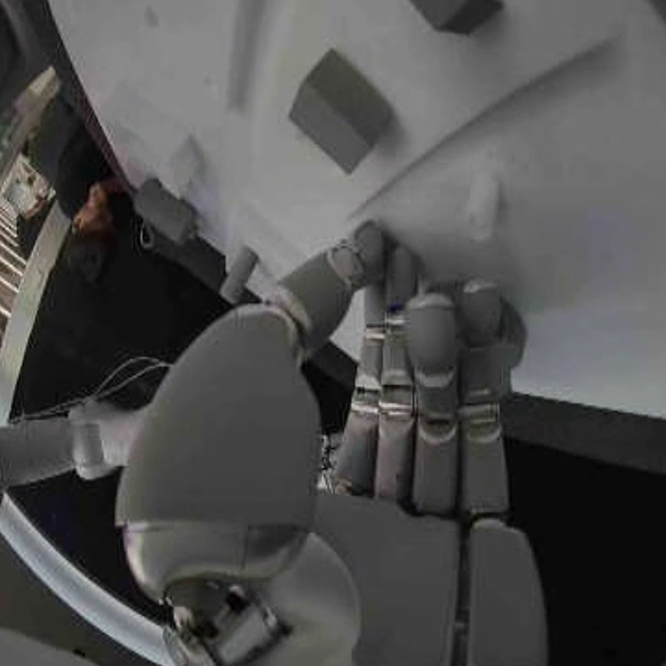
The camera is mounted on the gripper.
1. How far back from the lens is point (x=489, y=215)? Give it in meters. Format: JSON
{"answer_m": 0.063}
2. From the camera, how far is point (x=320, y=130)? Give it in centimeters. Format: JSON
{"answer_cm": 5.5}
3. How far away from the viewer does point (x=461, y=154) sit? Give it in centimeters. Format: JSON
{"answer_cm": 6.4}
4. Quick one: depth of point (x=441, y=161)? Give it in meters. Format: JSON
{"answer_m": 0.070}
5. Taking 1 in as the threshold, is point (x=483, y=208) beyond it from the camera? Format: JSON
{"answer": true}
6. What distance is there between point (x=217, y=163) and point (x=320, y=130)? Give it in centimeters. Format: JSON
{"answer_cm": 11.0}
